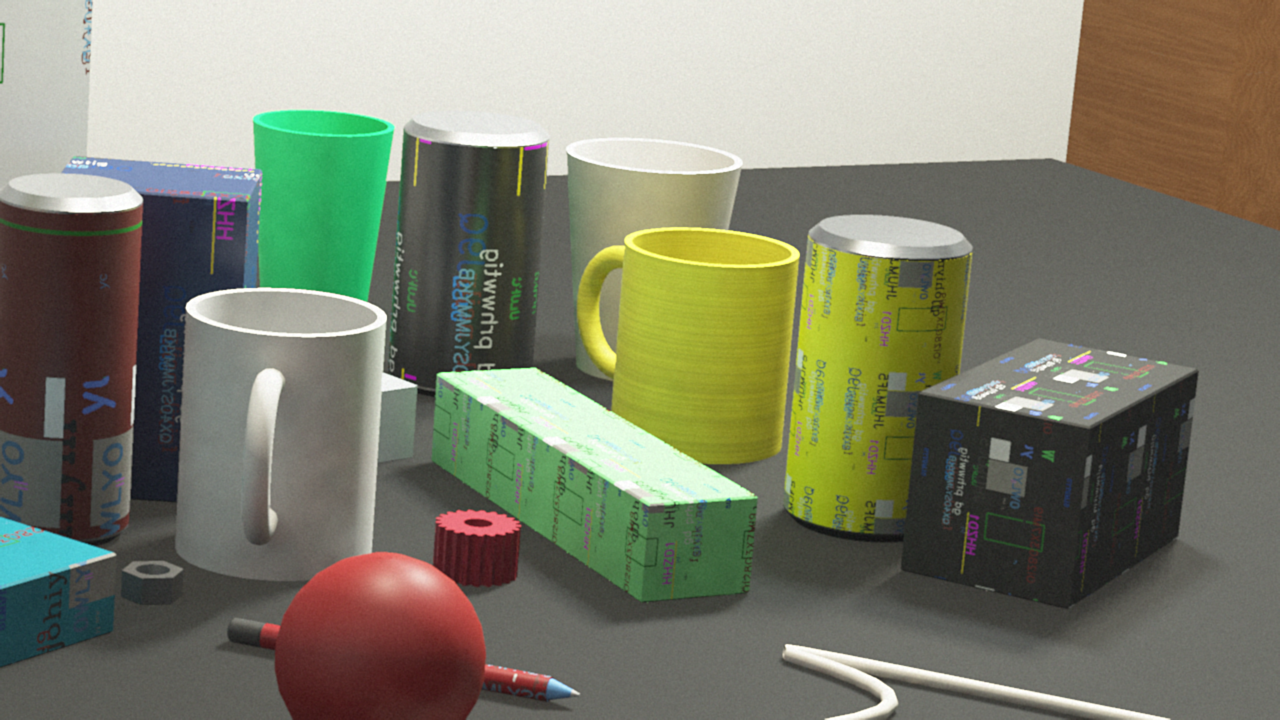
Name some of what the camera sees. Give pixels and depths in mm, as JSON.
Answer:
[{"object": "cup", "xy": [320, 198], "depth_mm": 1527}]

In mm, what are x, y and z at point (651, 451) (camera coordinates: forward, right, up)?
(1287, 4, -36)

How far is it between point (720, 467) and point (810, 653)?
251 mm

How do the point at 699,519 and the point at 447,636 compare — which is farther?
the point at 699,519

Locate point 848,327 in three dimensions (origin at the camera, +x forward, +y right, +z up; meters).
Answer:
(1.304, 0.082, 0.013)

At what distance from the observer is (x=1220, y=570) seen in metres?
1.326

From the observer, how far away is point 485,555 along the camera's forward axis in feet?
4.032

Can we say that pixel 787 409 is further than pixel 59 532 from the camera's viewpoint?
Yes

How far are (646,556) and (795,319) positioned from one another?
1.615 feet

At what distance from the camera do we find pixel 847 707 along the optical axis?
1134 mm

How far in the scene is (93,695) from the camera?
108.7 cm

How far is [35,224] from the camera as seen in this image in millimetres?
1200

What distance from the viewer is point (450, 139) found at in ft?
4.787

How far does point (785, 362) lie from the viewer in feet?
4.705

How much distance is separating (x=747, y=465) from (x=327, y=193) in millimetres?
250

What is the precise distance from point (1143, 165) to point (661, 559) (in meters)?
2.944

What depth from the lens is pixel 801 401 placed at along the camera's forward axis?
1.328 meters

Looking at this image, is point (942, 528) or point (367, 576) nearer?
point (367, 576)
